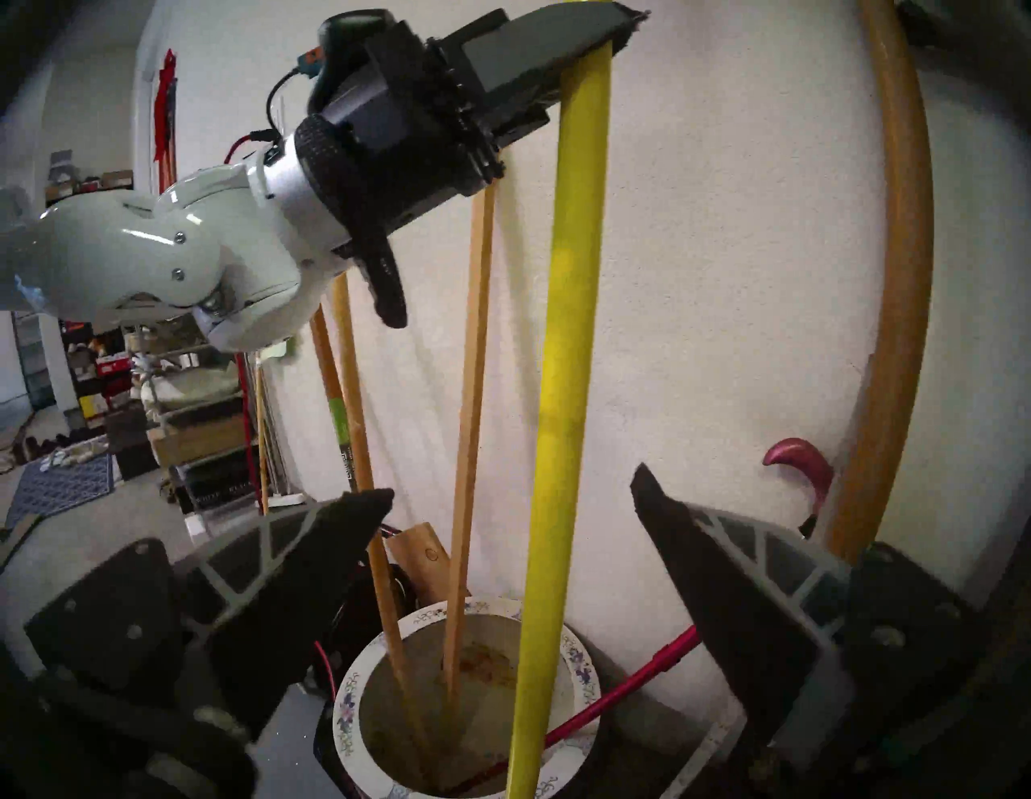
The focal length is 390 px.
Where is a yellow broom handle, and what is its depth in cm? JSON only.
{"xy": [585, 81], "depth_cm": 16.0}
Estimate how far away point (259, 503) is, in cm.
124.6
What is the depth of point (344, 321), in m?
0.559
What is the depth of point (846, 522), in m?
0.252
